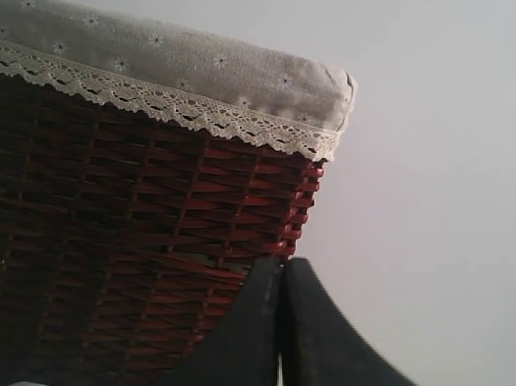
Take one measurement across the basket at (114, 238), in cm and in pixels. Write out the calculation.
Actual size ≈ 29.5 cm
Edge pixels: (152, 381), (161, 23)
Size in the image = sqrt((161 - 152)^2 + (381 - 23)^2) = 358 px
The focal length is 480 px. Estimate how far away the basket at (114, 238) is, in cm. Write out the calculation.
Distance from the camera = focal length * actual size / size in the image = 480 * 29.5 / 358 = 39.6 cm
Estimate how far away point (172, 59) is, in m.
0.36
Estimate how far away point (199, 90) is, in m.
0.36
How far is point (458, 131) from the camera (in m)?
0.65
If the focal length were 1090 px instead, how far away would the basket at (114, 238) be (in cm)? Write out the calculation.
Distance from the camera = focal length * actual size / size in the image = 1090 * 29.5 / 358 = 89.8 cm
